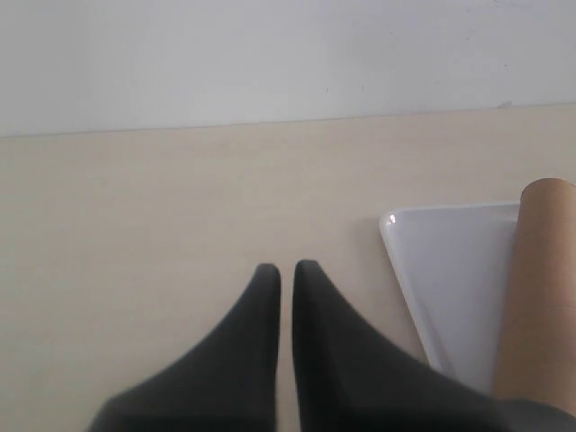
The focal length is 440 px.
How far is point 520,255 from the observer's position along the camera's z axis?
0.342 m

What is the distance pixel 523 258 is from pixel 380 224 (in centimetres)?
13.1

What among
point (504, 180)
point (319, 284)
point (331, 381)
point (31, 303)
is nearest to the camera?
point (331, 381)

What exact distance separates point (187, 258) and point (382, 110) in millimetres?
397

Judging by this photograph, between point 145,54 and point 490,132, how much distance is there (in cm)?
48.0

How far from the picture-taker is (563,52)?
0.637 meters

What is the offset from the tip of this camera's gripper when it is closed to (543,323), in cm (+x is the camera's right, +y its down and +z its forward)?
(15.8, 4.7, 15.9)

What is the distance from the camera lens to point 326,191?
1.640ft

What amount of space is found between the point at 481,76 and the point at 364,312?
459 mm

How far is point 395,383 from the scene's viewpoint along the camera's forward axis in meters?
0.062

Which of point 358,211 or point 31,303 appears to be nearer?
point 31,303

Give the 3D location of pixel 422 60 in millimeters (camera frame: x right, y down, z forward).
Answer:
(193, -192, 632)

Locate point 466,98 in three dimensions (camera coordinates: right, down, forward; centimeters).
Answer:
(27.0, -14.6, 66.7)

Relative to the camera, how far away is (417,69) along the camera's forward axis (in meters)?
0.639

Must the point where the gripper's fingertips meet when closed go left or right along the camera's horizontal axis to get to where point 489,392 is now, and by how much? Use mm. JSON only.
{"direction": "right", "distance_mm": 127}

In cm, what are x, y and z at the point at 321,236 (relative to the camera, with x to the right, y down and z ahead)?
(3.5, 3.9, 43.1)

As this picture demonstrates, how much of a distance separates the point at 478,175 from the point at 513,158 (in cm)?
6.7

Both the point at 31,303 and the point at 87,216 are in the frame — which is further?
the point at 87,216

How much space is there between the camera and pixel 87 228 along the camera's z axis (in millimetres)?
459

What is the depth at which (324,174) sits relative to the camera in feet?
1.749

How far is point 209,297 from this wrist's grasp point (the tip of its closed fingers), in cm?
26.3

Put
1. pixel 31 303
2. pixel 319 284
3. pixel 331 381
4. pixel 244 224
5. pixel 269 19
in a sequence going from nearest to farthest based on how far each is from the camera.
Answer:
pixel 331 381 → pixel 319 284 → pixel 31 303 → pixel 244 224 → pixel 269 19

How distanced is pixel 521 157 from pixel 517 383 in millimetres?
363

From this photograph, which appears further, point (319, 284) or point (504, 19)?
point (504, 19)

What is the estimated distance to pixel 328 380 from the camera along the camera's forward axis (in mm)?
64

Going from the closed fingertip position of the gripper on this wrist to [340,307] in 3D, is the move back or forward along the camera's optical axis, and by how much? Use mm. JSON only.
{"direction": "back", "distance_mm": 28}

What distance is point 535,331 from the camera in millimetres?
275
